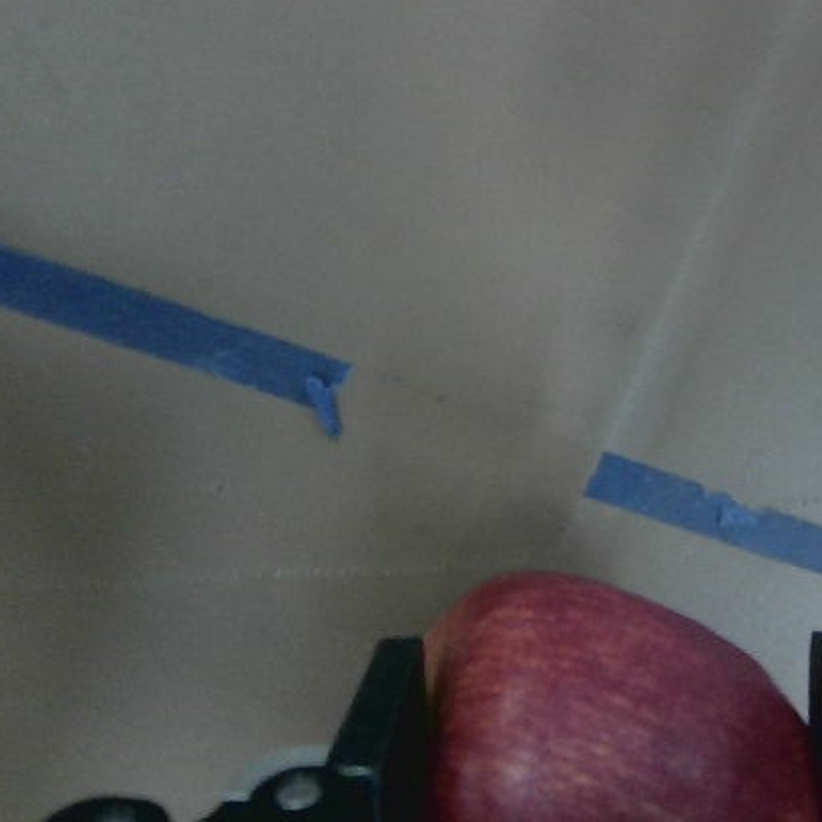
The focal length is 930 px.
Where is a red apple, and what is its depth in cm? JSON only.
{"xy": [585, 702], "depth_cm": 13.6}
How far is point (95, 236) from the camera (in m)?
0.152
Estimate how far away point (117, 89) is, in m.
0.148
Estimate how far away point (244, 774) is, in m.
0.171
